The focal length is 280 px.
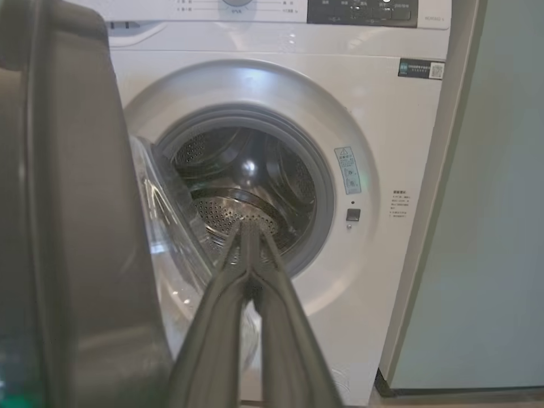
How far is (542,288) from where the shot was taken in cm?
52.5

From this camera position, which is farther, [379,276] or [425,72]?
[379,276]

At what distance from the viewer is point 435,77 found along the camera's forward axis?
15.49 inches

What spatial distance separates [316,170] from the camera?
443mm

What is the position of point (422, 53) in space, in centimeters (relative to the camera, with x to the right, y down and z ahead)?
(21.0, -21.0, 38.8)

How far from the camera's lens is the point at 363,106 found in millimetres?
402

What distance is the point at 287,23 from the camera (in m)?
0.383

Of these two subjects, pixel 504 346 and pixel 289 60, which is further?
pixel 504 346

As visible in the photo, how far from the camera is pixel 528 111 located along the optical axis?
413mm

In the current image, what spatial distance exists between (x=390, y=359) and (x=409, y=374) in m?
0.051

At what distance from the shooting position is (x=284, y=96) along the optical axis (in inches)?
15.99

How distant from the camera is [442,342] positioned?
56.3 cm

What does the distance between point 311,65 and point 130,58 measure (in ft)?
0.847

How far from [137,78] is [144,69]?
0.016 m

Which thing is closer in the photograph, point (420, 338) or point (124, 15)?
point (124, 15)

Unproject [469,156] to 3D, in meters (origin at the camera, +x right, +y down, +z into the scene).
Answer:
(0.301, -0.073, 0.431)

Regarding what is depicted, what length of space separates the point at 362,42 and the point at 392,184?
0.211m

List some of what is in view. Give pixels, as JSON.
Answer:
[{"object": "steel drum", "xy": [248, 175]}, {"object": "door", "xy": [61, 226]}]
